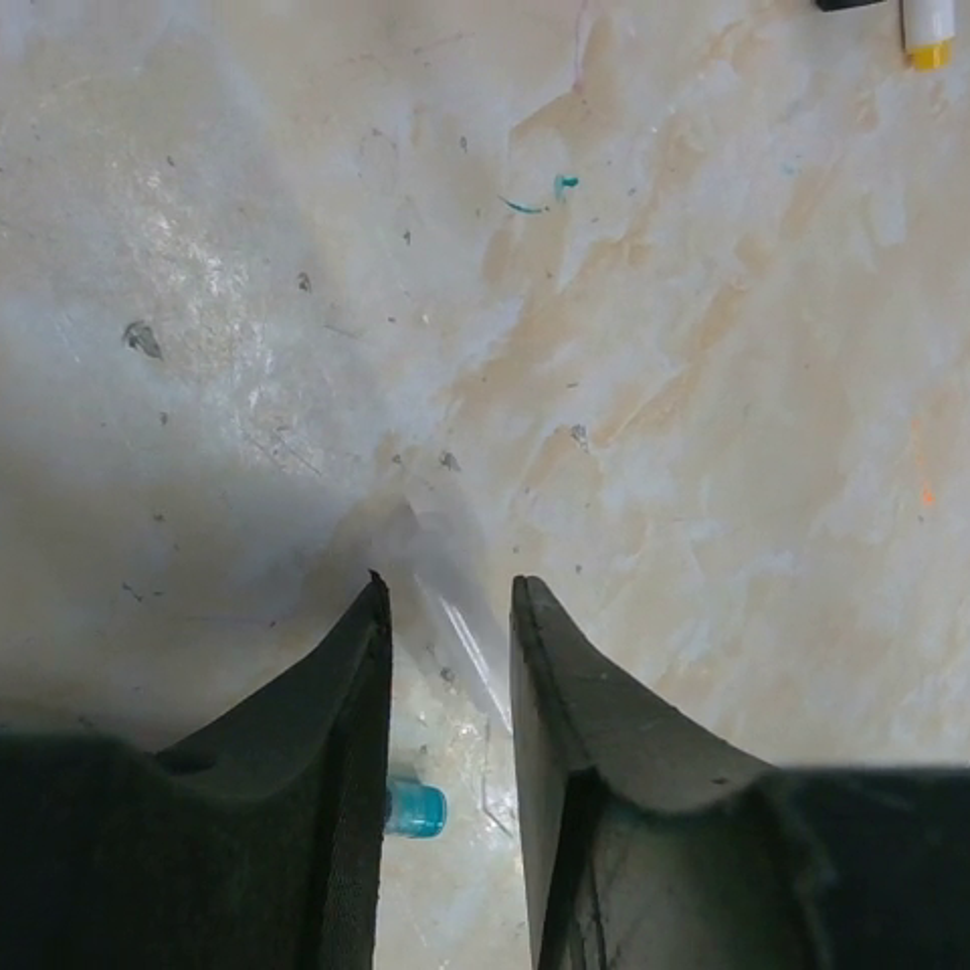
- distance from fingertips to the yellow cap: 16.2cm
